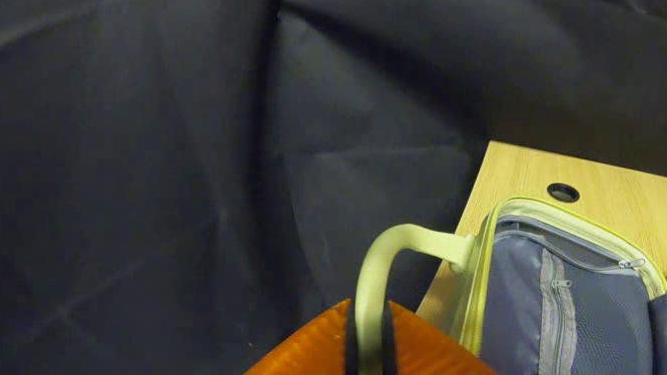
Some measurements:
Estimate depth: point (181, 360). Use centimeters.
Approximately 42 centimeters.
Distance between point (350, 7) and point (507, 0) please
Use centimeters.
26 centimeters
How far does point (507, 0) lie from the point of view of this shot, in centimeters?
About 33 centimeters.
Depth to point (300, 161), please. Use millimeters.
Maybe 615 millimeters.
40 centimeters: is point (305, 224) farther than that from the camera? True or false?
true
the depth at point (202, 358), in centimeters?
Somewhere near 46 centimeters.
